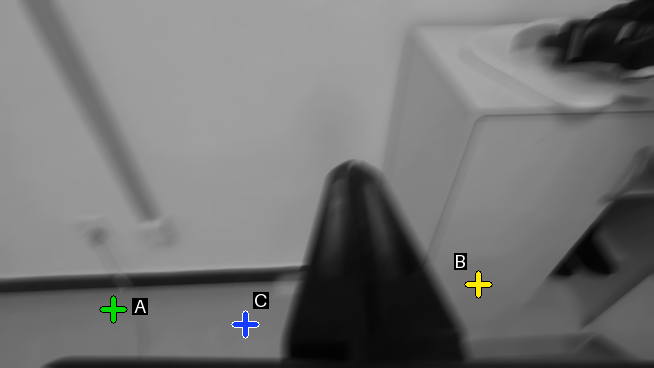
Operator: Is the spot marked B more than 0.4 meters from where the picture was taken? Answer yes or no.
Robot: yes
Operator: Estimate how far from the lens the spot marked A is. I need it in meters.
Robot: 1.096 meters
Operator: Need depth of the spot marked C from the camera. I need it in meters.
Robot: 1.066 meters
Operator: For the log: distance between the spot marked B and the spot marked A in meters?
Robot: 1.113 meters
